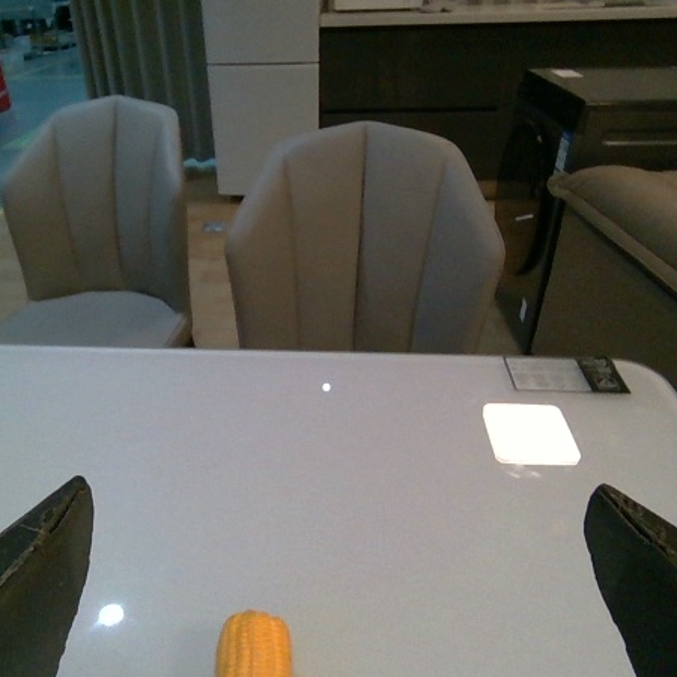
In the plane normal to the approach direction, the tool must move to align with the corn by 30 millimeters to the left and 260 millimeters down.
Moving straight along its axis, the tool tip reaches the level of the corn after 149 millimeters.
